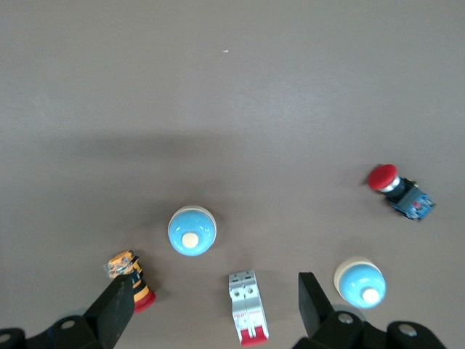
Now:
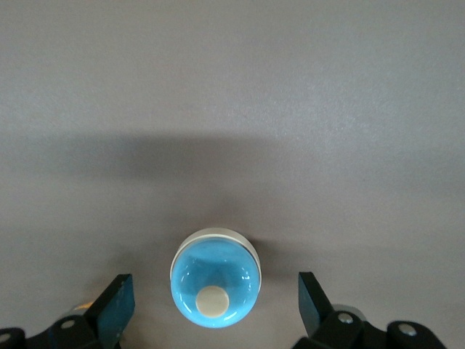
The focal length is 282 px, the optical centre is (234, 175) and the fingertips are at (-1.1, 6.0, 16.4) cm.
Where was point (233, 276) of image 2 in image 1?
[201, 228]
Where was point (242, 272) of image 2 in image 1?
[205, 226]
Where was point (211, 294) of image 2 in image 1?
[190, 236]
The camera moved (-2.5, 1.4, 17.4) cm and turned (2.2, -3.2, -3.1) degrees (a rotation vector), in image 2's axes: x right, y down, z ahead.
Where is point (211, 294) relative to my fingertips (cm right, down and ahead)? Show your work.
Same point in image 1: (190, 236)
Lens distortion: small
Without the rotation = (190, 236) rotated by (-2.2, 3.2, 3.1) degrees = (202, 245)
Parallax in y = 245 − 294 = -49 px
Pixels from centre = 245 − 175 = 70 px
Depth = (focal length × move down − pixels from centre × move ahead) ÷ parallax = (282 × 1.4 − 70 × 17.4) ÷ (-49) = (394.8 − 1218) ÷ (-49) = -823.2 ÷ (-49) = 16.8 cm
Right of the camera = (x − centre x) × depth ÷ focal length = (211 − 234) × 16.8 ÷ 282 = -1.4 cm
Down from the camera = (y − centre y) × depth ÷ focal length = (294 − 175) × 16.8 ÷ 282 = 7.1 cm
Offset = (right, down, depth) − fingertips = (-1.4, 7.1, 16.8) − (-1.1, 6.0, 16.4) = (-0.3, 1.1, 0.4) cm
If I closed now, would that point be between the fingertips? maybe
